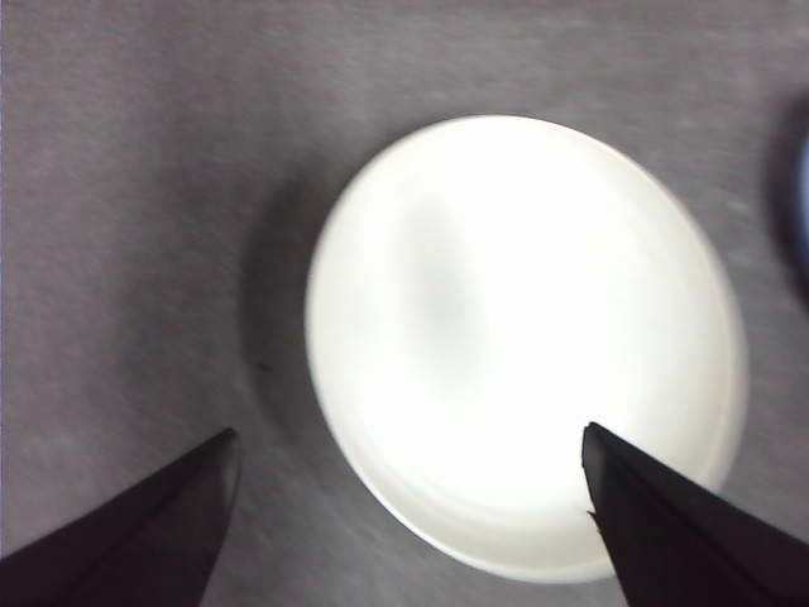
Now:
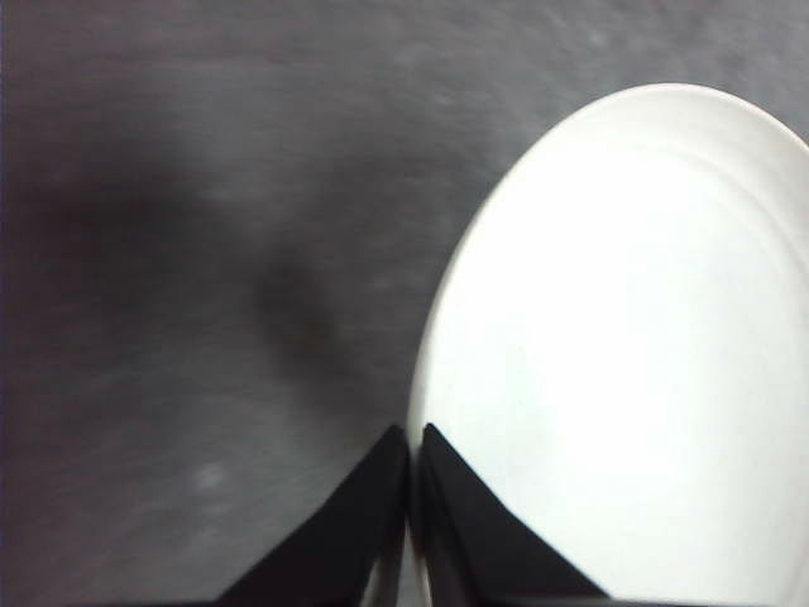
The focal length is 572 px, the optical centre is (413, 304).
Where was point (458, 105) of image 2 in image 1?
out of view
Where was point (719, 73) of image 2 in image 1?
out of view
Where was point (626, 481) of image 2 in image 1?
out of view
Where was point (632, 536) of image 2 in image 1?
out of view
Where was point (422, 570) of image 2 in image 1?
on the gripper
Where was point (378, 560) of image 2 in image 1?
on the gripper
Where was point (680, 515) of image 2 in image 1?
out of view
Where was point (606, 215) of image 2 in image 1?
out of view
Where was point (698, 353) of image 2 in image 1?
out of view
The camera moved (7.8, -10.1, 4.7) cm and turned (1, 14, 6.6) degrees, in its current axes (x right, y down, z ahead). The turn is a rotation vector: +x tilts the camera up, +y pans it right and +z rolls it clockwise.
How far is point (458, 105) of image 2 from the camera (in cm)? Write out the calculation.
Same point in image 1: out of view, so can't triangulate
Estimated depth ≈ 37.6 cm
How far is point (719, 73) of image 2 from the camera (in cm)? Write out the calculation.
Same point in image 1: out of view, so can't triangulate
Estimated depth ≈ 51.5 cm
